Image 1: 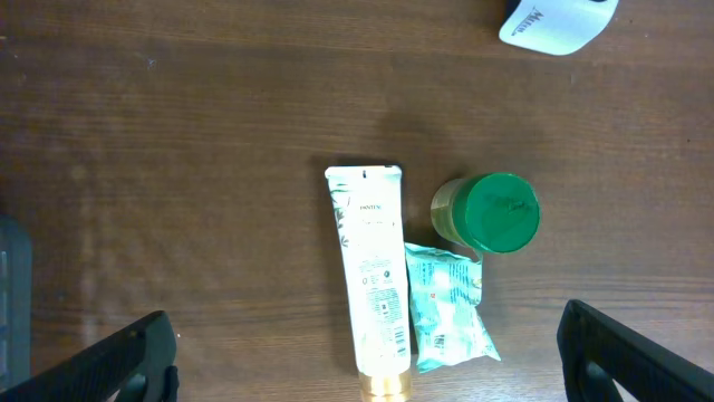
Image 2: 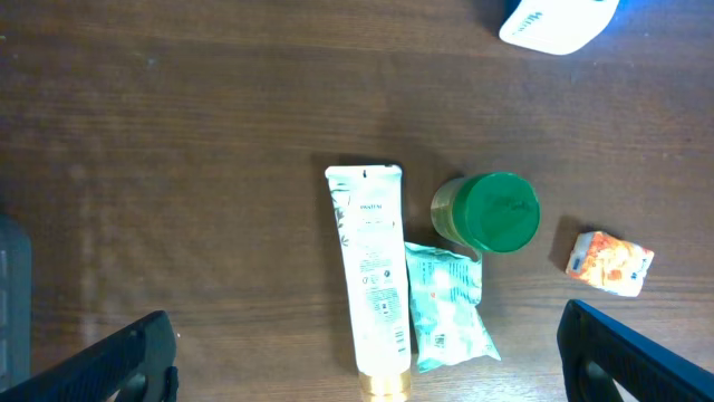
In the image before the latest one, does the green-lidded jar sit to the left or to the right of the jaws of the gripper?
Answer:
right
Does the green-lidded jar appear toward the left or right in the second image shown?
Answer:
right
